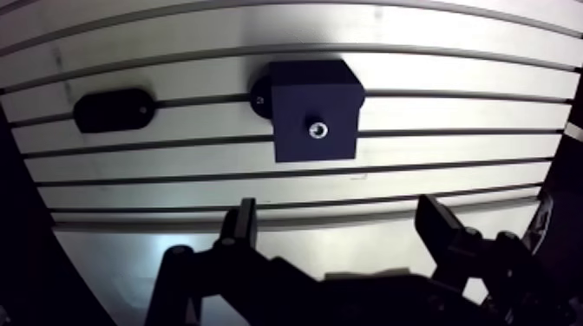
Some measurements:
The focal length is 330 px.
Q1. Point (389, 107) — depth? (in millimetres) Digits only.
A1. 350

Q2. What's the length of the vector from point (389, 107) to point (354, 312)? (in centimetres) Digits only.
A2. 30.7

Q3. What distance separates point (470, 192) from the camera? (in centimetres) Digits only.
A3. 43.0

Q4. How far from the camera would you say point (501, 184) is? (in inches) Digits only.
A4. 16.5

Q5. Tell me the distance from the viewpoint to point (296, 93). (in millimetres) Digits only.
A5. 266

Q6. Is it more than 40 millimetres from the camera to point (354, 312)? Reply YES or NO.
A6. YES

